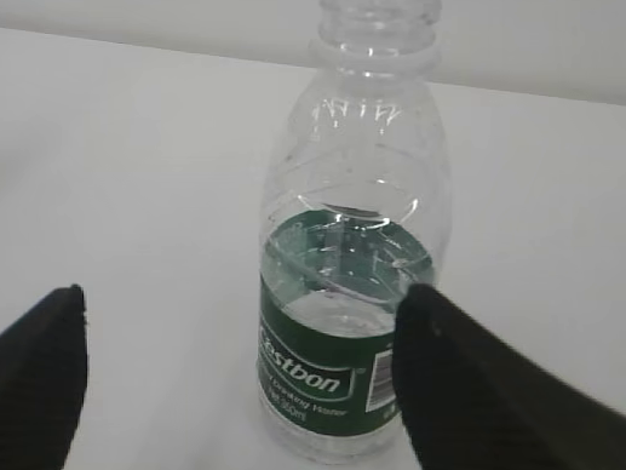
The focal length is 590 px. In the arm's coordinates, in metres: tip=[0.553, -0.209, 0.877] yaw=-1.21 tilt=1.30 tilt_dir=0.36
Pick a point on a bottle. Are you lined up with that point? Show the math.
Bottle: pixel (359, 253)
Where the gripper would land if it went straight down: below the picture
Error right in the picture ≈ 0.037 m
Error up in the picture ≈ 0.041 m
Picture right, in the arm's axes = (cos(yaw), sin(yaw)) = (cos(-1.21), sin(-1.21)) = (0.353, -0.936)
Picture up, in the arm's axes = (-sin(yaw), cos(yaw)) = (0.936, 0.353)
Move = error right × picture right + error up × picture up = 0.037 × (0.353, -0.936) + 0.041 × (0.936, 0.353) = (0.051, -0.020) m
Target = tip + move = (0.553, -0.209) + (0.051, -0.020) = (0.604, -0.229) m
Length of the move = √(0.051² + (-0.020)²) = 0.055 m
Lined up (within 0.02 m)? 0.055 ≥ 0.02, so no
